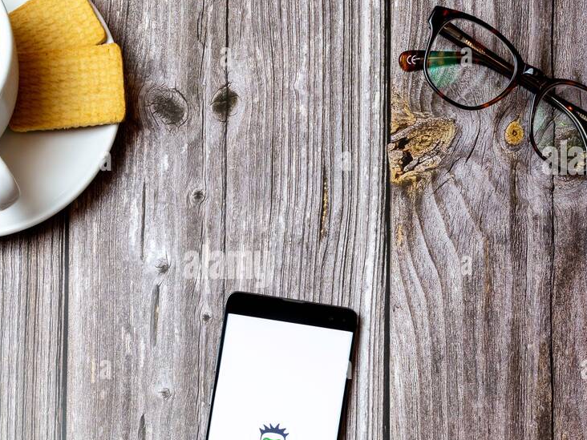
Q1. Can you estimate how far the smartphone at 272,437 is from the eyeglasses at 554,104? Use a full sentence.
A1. In the real scene, the eyeglasses at 554,104 and the smartphone at 272,437 are separated by 24.1 centimetres, point to point.

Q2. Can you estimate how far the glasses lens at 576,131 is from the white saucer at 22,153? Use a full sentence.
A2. In the real scene, the white saucer at 22,153 and the glasses lens at 576,131 are separated by 30.4 centimetres, point to point.

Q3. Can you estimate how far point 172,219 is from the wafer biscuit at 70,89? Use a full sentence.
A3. In the real scene, the wafer biscuit at 70,89 and point 172,219 are separated by 9.0 centimetres, point to point.

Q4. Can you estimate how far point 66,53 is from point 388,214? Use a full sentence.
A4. In the real scene, point 388,214 and point 66,53 are separated by 19.5 centimetres, point to point.

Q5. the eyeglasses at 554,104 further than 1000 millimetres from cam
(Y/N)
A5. N

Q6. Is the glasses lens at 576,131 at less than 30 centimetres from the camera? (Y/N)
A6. N

